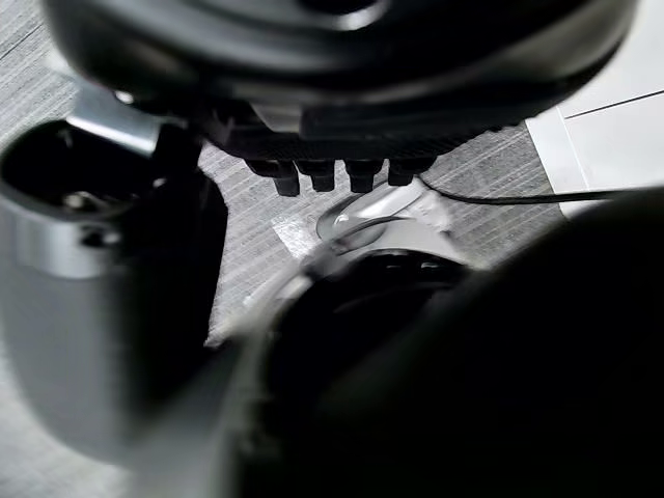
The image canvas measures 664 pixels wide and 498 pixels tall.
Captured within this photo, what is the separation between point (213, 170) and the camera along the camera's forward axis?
59.7cm

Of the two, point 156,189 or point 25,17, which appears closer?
point 156,189

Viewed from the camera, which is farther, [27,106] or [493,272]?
[27,106]

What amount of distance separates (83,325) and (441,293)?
0.06m

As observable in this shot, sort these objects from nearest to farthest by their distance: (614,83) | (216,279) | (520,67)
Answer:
1. (520,67)
2. (216,279)
3. (614,83)

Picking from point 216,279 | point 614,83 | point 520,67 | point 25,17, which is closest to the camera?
point 520,67

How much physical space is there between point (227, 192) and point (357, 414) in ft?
2.03

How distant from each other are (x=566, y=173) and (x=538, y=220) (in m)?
0.09

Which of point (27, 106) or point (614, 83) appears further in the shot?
point (27, 106)

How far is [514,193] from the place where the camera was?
571 mm

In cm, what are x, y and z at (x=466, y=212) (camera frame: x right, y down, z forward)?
(23.5, -7.9, 57.0)

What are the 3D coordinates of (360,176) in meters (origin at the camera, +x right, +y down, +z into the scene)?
(0.009, -0.031, 0.124)

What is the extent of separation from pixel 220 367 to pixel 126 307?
0.02 metres

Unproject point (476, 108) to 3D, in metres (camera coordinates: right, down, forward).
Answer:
(0.019, -0.020, 0.042)

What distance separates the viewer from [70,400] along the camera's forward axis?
0.05 metres

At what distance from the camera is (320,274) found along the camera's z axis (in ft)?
0.45

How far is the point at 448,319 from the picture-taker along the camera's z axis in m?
0.06

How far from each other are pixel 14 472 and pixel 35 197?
4.021 feet

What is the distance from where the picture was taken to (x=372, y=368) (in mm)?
53

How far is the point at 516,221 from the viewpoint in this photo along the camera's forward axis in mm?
570

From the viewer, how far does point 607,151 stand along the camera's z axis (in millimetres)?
470

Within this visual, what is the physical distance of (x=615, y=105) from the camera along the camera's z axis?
1.352ft

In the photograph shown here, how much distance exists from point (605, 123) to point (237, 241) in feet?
2.07
